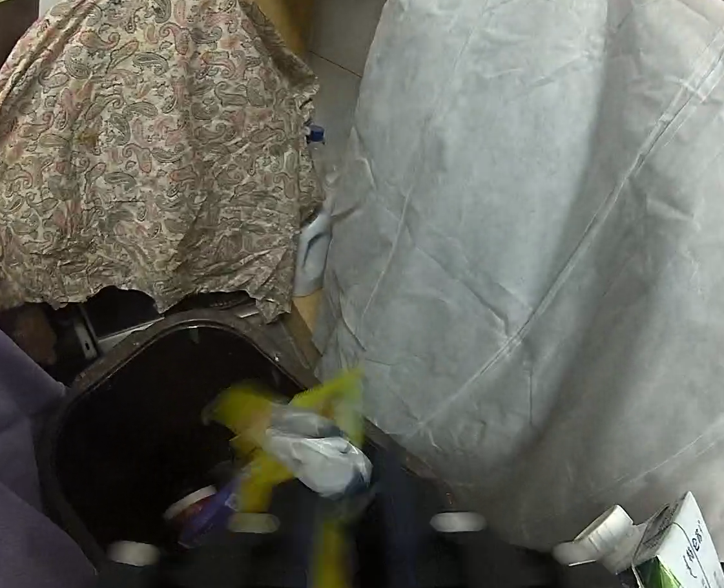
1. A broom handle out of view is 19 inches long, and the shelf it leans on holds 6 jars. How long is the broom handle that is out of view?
The broom handle is 19 inches long.
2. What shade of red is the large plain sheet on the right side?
It isn't red; the large plain sheet on the right is a pale grey-white.
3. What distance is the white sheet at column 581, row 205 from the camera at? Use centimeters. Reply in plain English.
Looks like 26.1 centimeters.
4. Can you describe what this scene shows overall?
The view looks down on a cluttered indoor spot with an open container holding or receiving crumpled packaging. Draped coverings hang around it, and there are a few bottles and a carton nearby. Part of the picture is blurred, as if something is moving.
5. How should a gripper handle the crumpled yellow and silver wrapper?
Pinch it gently by a fold and hold it over the opening before letting go, since it is light and flimsy.
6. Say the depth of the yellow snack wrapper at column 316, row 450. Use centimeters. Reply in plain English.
The depth is 9.8 centimeters.
